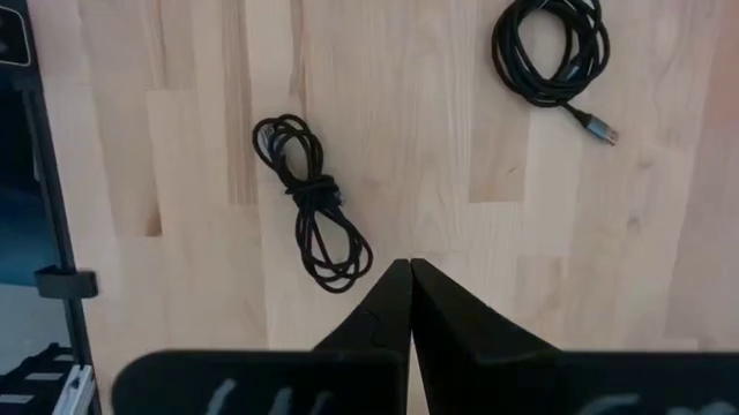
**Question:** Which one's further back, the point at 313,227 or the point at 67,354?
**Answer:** The point at 67,354.

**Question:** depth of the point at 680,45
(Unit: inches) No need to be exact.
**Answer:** Approx. 11 inches.

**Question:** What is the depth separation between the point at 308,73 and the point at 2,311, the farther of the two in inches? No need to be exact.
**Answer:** Approx. 5 inches.

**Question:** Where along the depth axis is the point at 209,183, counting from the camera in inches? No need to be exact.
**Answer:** Approx. 13 inches.

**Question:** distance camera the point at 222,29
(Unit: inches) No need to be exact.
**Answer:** Approx. 12 inches.

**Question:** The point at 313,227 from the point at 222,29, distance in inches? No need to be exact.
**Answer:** Approx. 7 inches.

